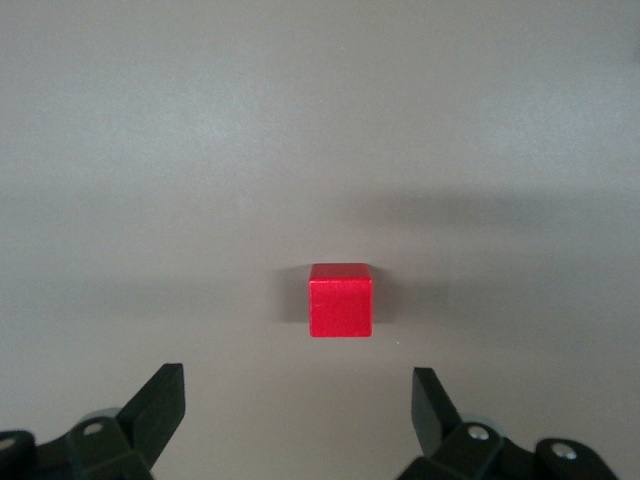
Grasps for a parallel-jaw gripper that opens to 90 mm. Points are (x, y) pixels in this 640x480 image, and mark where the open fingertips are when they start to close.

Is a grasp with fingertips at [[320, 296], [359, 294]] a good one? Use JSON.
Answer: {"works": false, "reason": "too_narrow"}

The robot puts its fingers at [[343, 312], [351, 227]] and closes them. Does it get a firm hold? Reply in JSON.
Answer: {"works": false, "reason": "finger_hits_object"}

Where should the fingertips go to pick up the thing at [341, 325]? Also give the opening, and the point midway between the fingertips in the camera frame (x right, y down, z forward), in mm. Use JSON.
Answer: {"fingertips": [[299, 295], [381, 295]], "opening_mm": 71, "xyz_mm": [15, 44, 334]}

